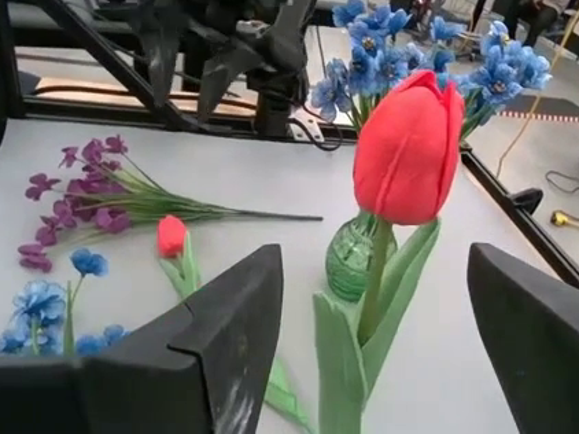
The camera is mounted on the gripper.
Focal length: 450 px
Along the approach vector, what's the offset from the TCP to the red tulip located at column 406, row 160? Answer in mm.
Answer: 28 millimetres
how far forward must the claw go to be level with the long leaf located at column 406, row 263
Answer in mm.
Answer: 46 millimetres
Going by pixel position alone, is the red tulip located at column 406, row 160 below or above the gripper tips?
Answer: above
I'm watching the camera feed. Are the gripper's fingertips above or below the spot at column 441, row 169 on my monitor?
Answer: below
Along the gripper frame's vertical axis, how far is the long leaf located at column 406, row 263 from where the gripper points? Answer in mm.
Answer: down by 25 millimetres
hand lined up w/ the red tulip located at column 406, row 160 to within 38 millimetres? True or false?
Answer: true
